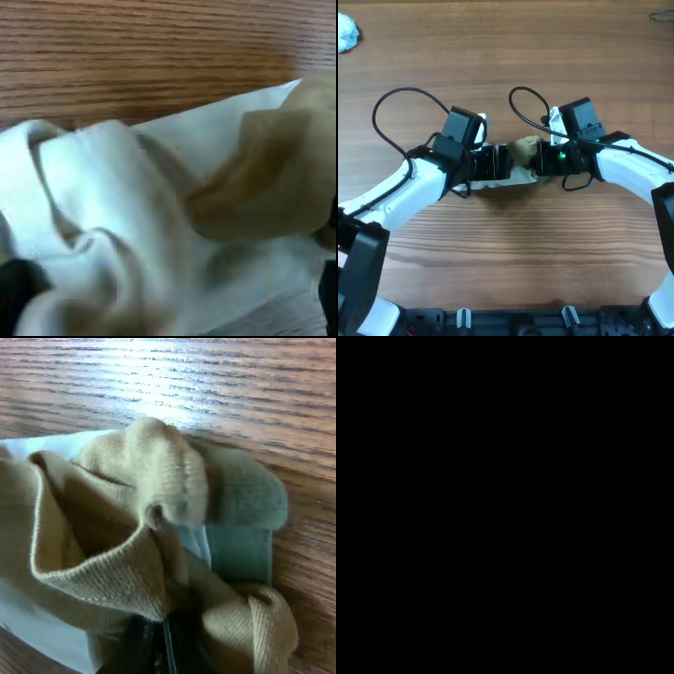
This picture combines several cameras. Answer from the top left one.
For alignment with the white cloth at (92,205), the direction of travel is left.
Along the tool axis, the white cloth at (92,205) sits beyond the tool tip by 1.7 cm.
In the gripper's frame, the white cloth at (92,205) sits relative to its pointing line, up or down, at 1.5 cm up.
